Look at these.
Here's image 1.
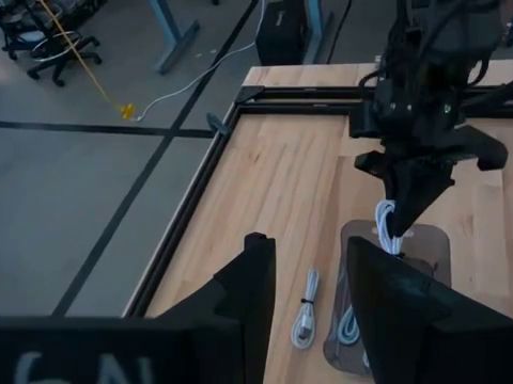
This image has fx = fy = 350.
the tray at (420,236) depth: 1.5 ft.
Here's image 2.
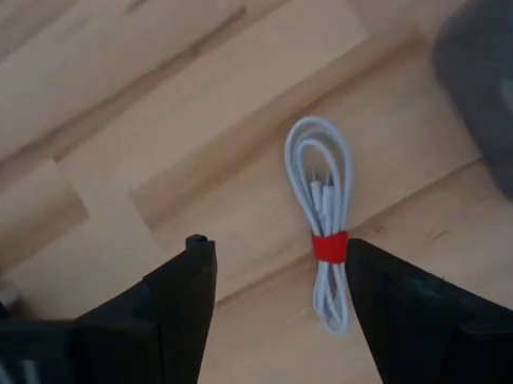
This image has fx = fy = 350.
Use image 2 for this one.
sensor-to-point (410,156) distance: 0.7 ft.
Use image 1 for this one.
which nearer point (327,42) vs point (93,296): Point (93,296).
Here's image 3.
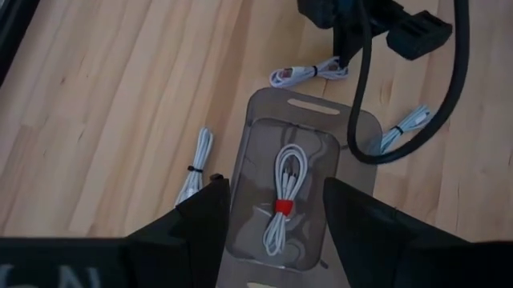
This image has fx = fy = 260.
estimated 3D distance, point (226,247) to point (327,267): 0.4 ft.
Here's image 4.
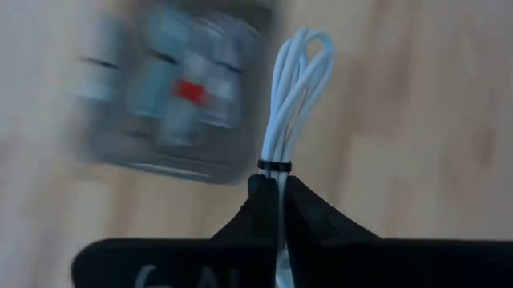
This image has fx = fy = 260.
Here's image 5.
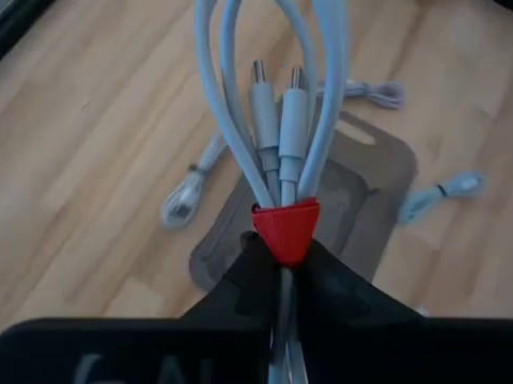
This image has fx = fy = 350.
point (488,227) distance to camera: 1.3 ft.
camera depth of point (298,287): 0.3 ft.
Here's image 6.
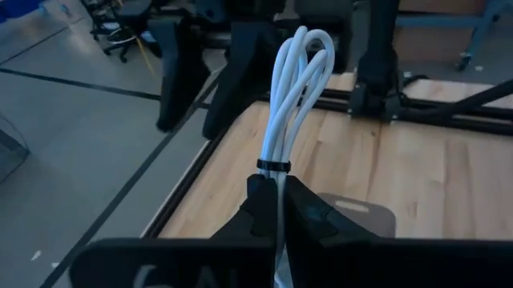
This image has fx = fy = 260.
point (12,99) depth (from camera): 10.1 ft.
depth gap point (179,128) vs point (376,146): 5.3 ft.
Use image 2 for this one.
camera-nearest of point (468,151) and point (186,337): Point (186,337).
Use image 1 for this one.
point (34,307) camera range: 5.9 ft.
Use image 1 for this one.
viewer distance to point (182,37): 10.7 ft.
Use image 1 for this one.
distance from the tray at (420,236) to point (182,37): 10.8 ft.
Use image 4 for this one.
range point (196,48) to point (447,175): 1.0 ft.
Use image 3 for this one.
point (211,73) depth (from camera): 1.1 ft.
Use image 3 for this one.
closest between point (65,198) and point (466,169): Point (65,198).
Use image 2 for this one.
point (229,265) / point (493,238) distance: 0.5 ft.
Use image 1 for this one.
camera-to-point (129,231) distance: 6.4 ft.
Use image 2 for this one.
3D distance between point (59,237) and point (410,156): 0.8 ft.
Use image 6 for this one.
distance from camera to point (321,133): 2.3 ft.
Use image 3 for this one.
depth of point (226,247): 1.0 ft.
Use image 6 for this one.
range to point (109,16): 12.2 ft.
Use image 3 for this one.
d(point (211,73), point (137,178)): 0.5 ft.
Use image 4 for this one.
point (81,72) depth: 0.9 ft.
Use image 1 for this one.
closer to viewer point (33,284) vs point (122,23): Point (33,284).
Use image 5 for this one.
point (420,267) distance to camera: 1.2 ft.
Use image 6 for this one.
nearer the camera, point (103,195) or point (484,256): Point (484,256).
